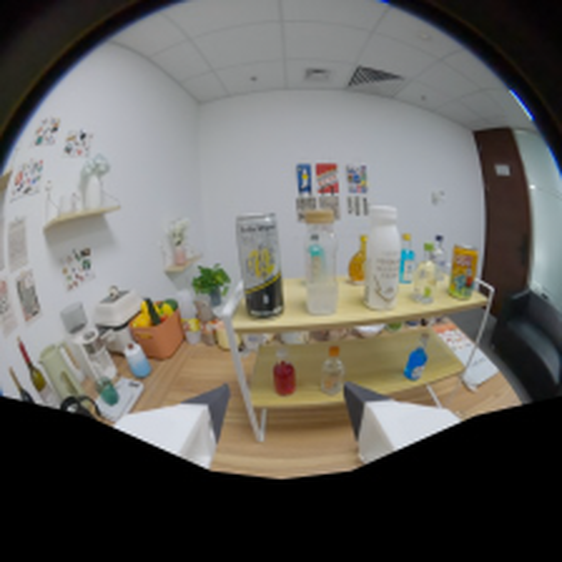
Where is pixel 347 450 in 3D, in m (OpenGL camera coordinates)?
(0.146, -0.371, -0.359)

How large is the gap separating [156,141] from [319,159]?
4.690 feet

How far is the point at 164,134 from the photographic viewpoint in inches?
45.11

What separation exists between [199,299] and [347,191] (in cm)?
173.1

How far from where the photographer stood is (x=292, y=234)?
206.0cm

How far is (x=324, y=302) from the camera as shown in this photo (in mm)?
298

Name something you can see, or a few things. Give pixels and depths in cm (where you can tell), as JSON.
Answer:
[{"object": "clear bottle", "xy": [332, 370]}, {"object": "small red bottle", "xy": [284, 377], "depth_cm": 35.2}, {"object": "white bottle", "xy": [382, 259], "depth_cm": 27.3}, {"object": "pale cap", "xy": [322, 214], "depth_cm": 26.2}, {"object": "two-level rack", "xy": [365, 317], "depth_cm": 28.8}, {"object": "dark door", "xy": [515, 206]}]

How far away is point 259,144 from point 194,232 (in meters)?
1.037

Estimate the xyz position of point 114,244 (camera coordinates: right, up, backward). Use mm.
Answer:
(-833, 190, -845)

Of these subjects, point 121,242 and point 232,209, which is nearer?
point 121,242

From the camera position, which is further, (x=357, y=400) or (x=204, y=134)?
(x=204, y=134)

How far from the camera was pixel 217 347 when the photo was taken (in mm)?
796

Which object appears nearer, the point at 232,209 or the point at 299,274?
the point at 232,209

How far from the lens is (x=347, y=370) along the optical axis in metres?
0.418

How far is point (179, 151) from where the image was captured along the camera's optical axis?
4.663 ft

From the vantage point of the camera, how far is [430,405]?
41.4 centimetres

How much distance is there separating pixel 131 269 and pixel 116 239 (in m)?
0.200

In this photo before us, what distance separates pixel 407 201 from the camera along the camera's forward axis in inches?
73.90
